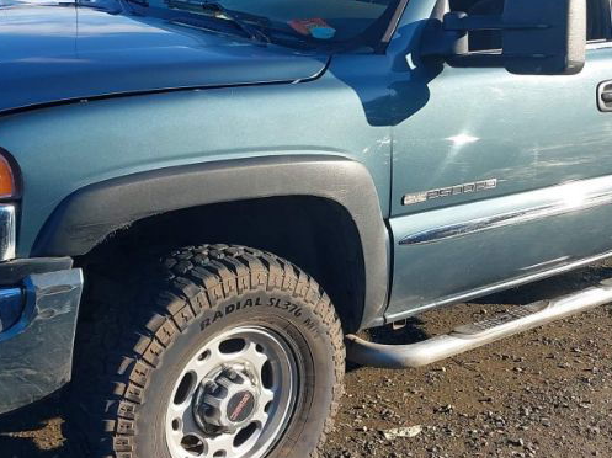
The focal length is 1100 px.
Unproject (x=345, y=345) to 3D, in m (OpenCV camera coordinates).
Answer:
(0.14, 0.40, 3.78)

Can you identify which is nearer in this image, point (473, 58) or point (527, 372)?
point (473, 58)

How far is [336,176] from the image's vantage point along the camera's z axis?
333 centimetres

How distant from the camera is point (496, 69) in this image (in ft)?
12.3

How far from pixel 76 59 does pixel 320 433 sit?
4.66ft

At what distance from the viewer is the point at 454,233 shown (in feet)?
12.3

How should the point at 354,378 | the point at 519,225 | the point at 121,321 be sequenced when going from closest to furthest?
the point at 121,321
the point at 519,225
the point at 354,378

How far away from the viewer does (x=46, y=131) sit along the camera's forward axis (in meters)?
2.85

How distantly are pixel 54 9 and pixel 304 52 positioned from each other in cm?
109

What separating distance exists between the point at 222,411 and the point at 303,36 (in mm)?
1259

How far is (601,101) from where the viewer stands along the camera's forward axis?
410 centimetres

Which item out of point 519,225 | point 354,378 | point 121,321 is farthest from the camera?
point 354,378

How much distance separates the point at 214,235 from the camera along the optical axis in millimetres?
3511

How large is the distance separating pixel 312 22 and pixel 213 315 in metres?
1.13

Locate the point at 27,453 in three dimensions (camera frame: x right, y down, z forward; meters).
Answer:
(-0.97, 0.79, 3.90)

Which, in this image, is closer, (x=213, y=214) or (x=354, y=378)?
(x=213, y=214)

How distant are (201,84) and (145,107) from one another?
211mm

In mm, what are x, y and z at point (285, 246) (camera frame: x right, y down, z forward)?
(-69, 59, 3667)

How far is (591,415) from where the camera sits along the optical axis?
436cm

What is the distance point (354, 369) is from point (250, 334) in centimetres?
162

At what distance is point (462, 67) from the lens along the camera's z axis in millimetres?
3627

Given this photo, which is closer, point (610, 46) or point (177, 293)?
point (177, 293)

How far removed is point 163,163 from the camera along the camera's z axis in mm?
3013
